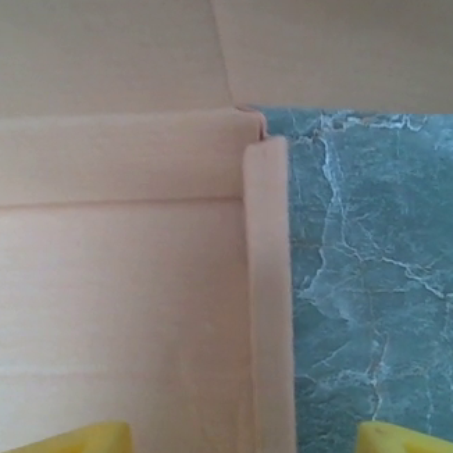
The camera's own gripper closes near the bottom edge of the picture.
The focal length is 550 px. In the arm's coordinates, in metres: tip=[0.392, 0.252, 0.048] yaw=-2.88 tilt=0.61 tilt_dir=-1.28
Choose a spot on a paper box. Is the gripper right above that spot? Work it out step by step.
Paper box: pixel (40, 250)
Spot straight below the gripper: (247, 420)
Offset right in the picture ≈ -0.049 m
Offset up in the picture ≈ 0.039 m
Picture right, in the arm's axes = (cos(yaw), sin(yaw)) = (cos(-2.88), sin(-2.88)) = (-0.966, -0.259)
Picture up, in the arm's axes = (-sin(yaw), cos(yaw)) = (0.259, -0.966)
Move = offset right * picture right + offset up * picture up = -0.049 * (-0.966, -0.259) + 0.039 * (0.259, -0.966) = (0.057, -0.025) m
New position = tip + move = (0.392, 0.252) + (0.057, -0.025) = (0.449, 0.227) m
Length of the move = sqrt(0.057^2 + (-0.025)^2) = 0.062 m
Lined up (within 0.02 m)? 0.062 >= 0.02, so no
